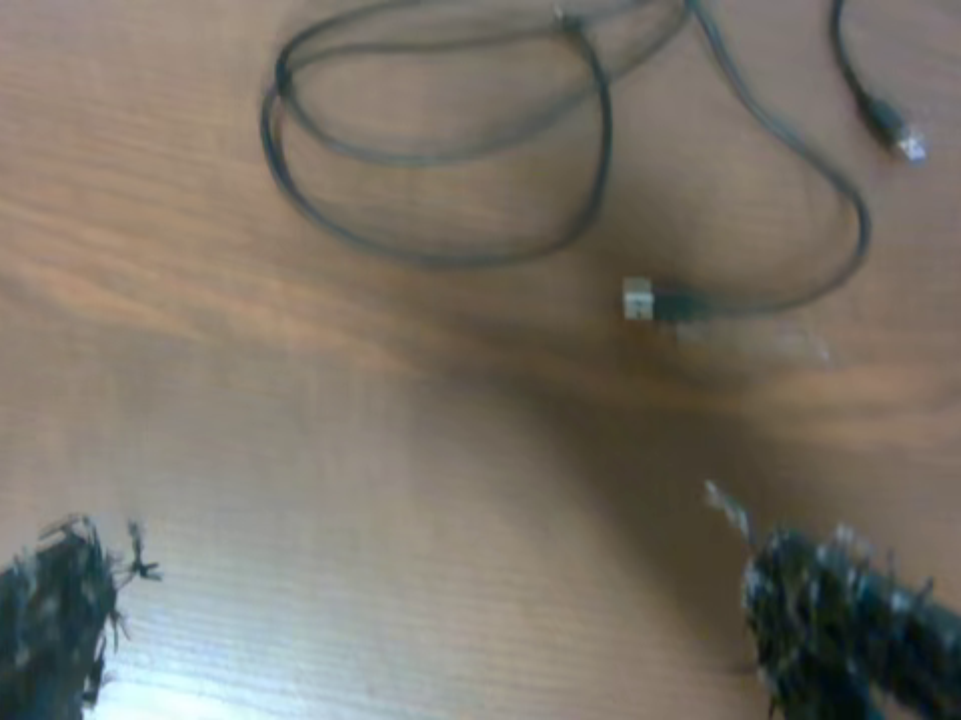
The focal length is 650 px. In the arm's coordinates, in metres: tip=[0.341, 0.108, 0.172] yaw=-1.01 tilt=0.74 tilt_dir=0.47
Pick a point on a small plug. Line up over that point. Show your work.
Small plug: at (893, 131)
Where the gripper would land: (380, 574)
Offset right in the image: about 0.262 m
Offset up in the image: about 0.219 m
Image right, in the arm's axes = (cos(yaw), sin(yaw)) = (cos(-1.01), sin(-1.01)) = (0.532, -0.847)
Image up, in the arm's axes = (-sin(yaw), cos(yaw)) = (0.847, 0.532)
Move = offset right * image right + offset up * image up = 0.262 * (0.532, -0.847) + 0.219 * (0.847, 0.532) = (0.325, -0.105) m
Goal = tip + move = (0.341, 0.108) + (0.325, -0.105) = (0.666, 0.003) m
Distance to move = sqrt(0.325^2 + (-0.105)^2) = 0.342 m
Lined up before the move (within 0.02 m)? 0.342 >= 0.02, so no
